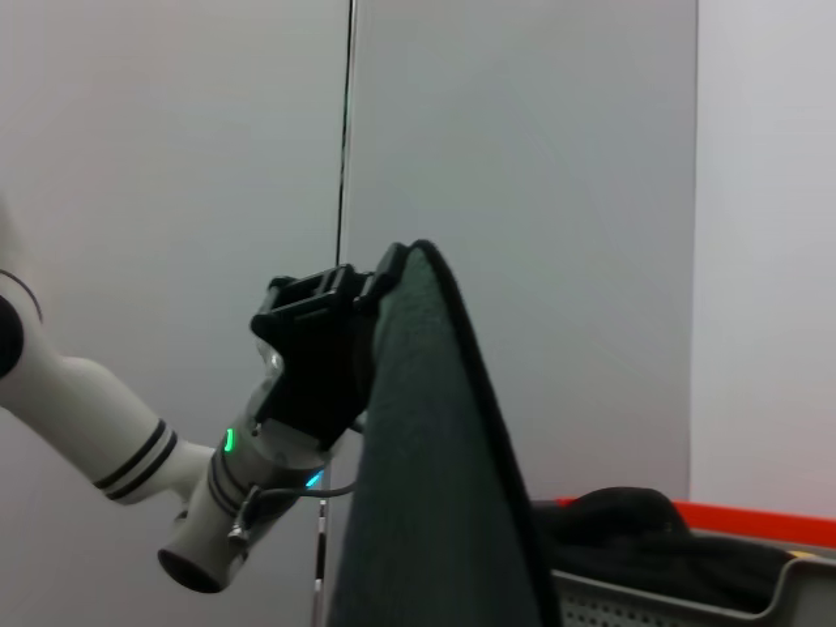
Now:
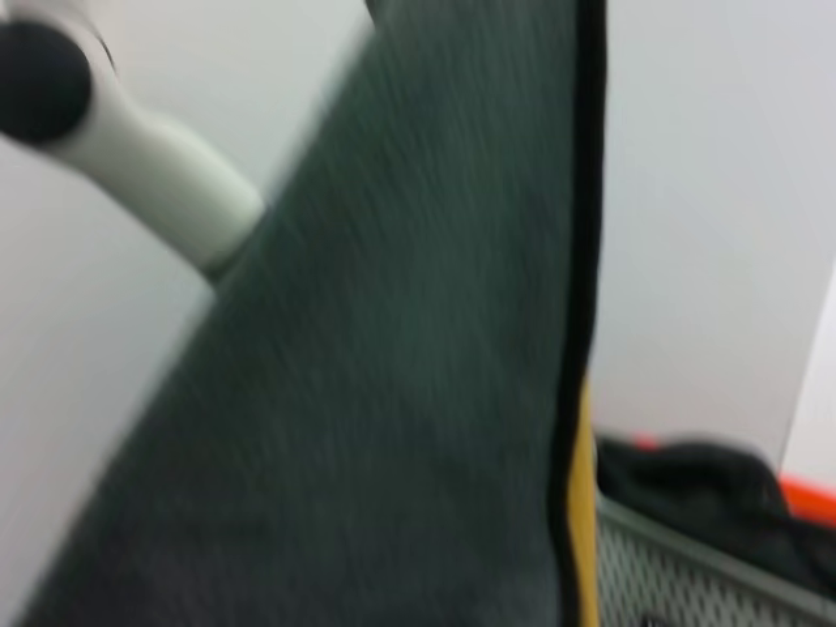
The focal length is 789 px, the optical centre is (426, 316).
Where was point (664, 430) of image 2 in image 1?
[581, 480]
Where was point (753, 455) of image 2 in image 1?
[651, 491]
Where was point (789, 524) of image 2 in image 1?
[688, 549]
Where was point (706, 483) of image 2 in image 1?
[618, 527]
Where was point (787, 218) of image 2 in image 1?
[638, 273]
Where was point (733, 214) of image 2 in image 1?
[593, 280]
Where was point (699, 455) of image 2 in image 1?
[607, 503]
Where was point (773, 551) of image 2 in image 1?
[677, 578]
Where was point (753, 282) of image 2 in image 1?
[624, 333]
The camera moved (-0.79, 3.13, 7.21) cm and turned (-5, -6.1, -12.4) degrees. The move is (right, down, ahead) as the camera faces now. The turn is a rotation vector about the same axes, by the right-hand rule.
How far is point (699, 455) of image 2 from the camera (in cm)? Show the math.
In image 1: (607, 503)
Lens distortion: small
Without the rotation = (607, 503) rotated by (5, 6.1, 12.4) degrees = (655, 480)
Parallax in x = 655 - 699 = -44 px
Pixels from centre = 655 - 426 = 229 px
Depth = (focal length * move right - pixels from centre * move ahead) / parallax = (789 * (-0.79) - 229 * 7.21) / (-44) = (-623.31 - 1651.09) / (-44) = -2274.4 / (-44) = 51.7 cm
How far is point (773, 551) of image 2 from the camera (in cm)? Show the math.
In image 1: (677, 578)
Lens distortion: small
Without the rotation = (677, 578) rotated by (5, 6.1, 12.4) degrees = (707, 569)
Parallax in x = 707 - 773 = -66 px
Pixels from centre = 707 - 426 = 281 px
Depth = (focal length * move right - pixels from centre * move ahead) / parallax = (789 * (-0.79) - 281 * 7.21) / (-66) = (-623.31 - 2026.01) / (-66) = -2649.32 / (-66) = 40.1 cm
